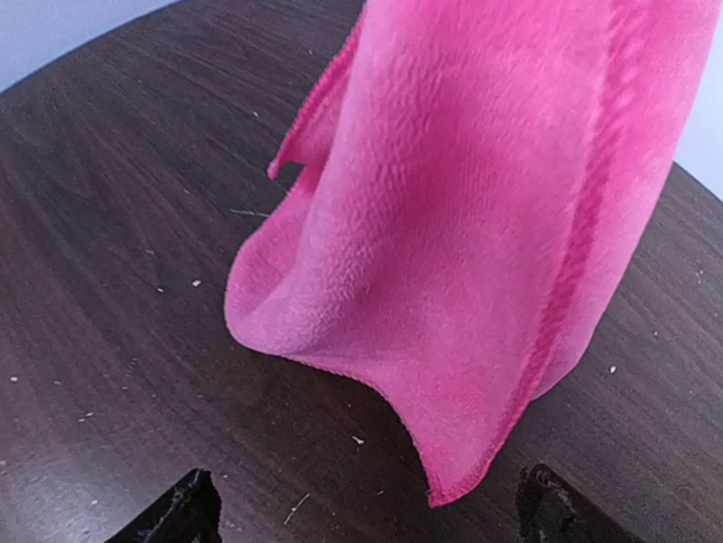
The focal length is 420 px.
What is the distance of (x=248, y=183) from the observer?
10.48 inches

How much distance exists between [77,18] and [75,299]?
384 millimetres

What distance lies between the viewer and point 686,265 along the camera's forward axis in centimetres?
27.7

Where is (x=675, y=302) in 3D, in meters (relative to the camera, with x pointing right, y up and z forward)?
(0.235, -0.023, 0.256)

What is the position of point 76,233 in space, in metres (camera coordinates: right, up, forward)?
(-0.186, 0.024, 0.231)

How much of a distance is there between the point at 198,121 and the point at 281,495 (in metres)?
0.266

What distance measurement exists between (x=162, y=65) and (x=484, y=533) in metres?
0.439

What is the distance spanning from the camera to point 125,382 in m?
0.188

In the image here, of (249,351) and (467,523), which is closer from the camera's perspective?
(467,523)

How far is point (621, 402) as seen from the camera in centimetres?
21.1

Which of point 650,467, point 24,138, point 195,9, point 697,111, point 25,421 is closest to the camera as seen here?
point 25,421

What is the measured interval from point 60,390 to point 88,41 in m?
0.405

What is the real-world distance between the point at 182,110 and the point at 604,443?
37.6 centimetres

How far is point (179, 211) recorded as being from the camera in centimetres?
24.9

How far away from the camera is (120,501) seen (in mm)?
157

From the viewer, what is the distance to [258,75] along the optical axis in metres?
0.335

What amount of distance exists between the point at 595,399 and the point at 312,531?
0.556ft

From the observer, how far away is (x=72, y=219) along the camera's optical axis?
236mm

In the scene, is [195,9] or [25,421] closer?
[25,421]

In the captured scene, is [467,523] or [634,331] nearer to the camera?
[467,523]

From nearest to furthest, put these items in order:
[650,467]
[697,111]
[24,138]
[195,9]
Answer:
1. [650,467]
2. [24,138]
3. [697,111]
4. [195,9]

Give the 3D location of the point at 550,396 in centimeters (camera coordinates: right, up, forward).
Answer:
(10.4, -6.9, 21.0)

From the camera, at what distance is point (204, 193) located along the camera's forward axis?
0.258 m
